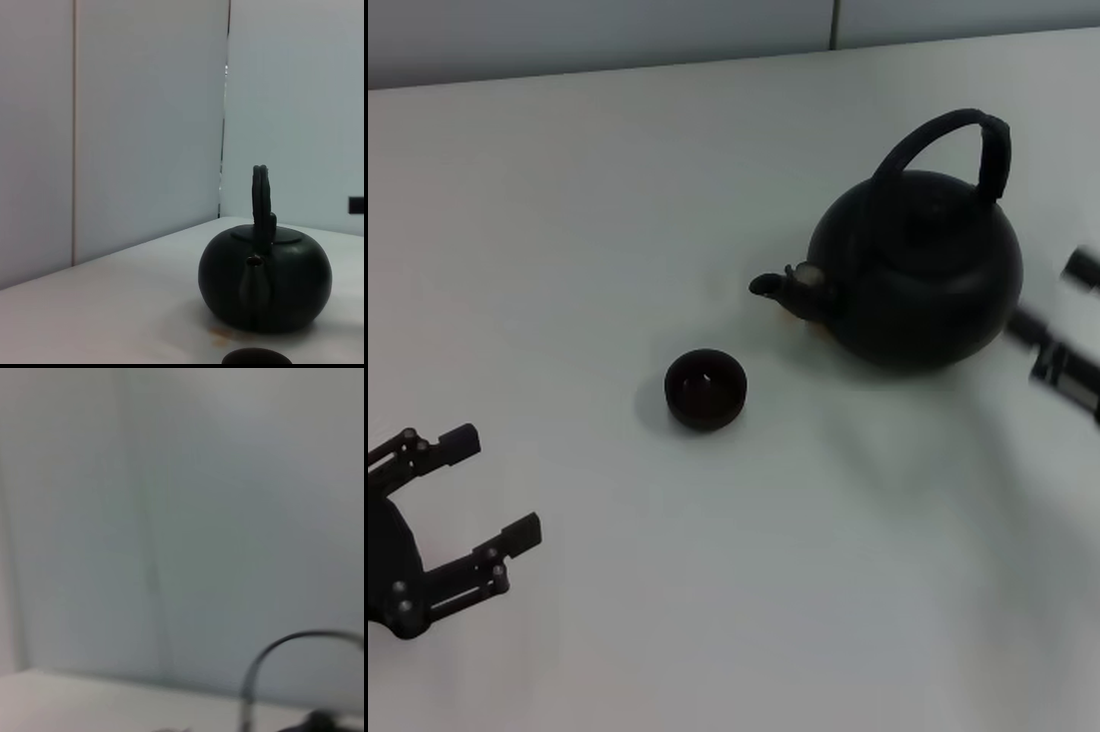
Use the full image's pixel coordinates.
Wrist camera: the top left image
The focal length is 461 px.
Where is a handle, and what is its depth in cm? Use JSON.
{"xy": [261, 193], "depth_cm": 43.2}
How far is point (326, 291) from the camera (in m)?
0.44
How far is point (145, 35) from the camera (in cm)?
69.3
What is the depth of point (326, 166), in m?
0.86
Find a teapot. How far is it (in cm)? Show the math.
Location: (265, 281)
Opposite edges: (222, 231), (329, 294)
Size in the image = sqrt((329 - 222)**2 + (294 - 231)**2) = 124 px
Actual size ~ 12.0 cm
Depth = focal length * actual size / size in the image = 461 * 12.0 / 124 = 44.6 cm
